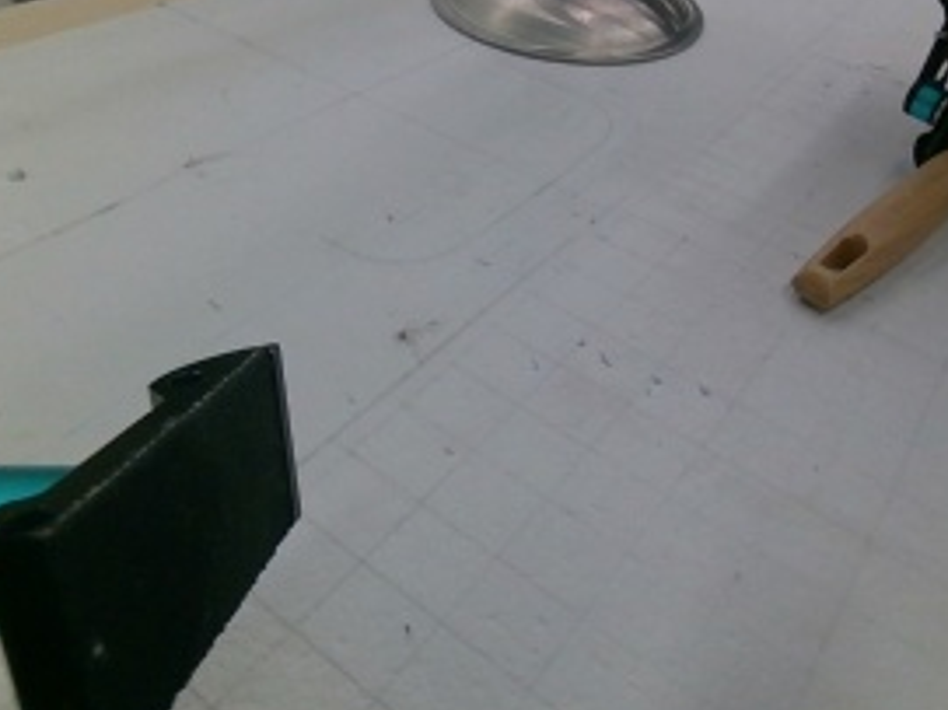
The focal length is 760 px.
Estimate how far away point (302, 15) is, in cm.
37.4
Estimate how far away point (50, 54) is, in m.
0.319
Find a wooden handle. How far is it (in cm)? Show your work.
Position in the image: (893, 225)
Endpoints: (874, 205), (911, 247)
Apparent size = √((911 − 874)² + (247 − 205)²) = 56 px
Actual size ≈ 2.0 cm
Depth = focal length × actual size / apparent size = 760 × 2.0 / 56 = 27.1 cm
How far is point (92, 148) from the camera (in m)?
0.273
